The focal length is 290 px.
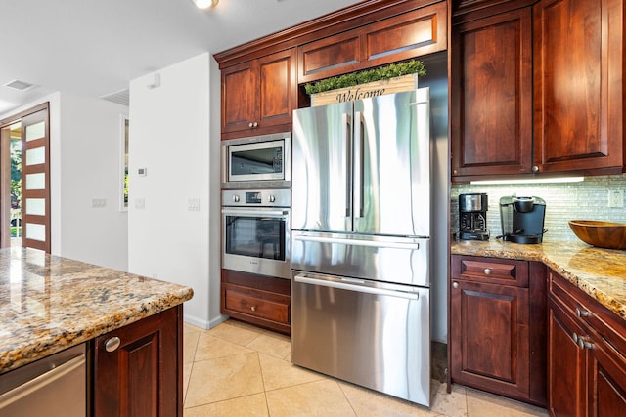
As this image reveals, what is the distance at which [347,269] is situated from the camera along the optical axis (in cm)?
182

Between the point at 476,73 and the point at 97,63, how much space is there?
340 centimetres

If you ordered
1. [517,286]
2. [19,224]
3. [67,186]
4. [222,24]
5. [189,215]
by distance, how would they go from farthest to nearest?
1. [19,224]
2. [67,186]
3. [189,215]
4. [222,24]
5. [517,286]

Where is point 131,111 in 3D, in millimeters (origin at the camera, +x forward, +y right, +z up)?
(3170, -2007, 1071)

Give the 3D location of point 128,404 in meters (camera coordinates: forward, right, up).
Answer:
(0.77, -0.50, -0.53)

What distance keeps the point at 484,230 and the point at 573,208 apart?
576mm

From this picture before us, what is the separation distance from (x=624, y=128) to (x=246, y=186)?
236 cm

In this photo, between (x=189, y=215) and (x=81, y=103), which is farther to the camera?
(x=81, y=103)

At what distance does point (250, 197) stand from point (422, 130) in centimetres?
149

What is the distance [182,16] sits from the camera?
2078 millimetres

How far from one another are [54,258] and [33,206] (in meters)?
3.83

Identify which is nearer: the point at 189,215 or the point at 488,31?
the point at 488,31

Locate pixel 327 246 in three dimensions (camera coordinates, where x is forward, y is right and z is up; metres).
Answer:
(1.88, 0.09, -0.25)

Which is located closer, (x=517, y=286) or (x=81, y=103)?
(x=517, y=286)

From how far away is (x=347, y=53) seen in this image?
2027mm

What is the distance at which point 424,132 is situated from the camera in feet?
5.25

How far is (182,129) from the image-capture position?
9.08 feet

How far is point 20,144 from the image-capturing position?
4.33 m

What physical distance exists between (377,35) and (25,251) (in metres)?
2.42

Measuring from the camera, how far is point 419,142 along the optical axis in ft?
5.28

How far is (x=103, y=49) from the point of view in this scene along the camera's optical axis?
2557 mm

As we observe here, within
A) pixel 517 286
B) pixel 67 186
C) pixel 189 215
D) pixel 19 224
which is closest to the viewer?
pixel 517 286

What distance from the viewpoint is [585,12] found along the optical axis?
1.49 m
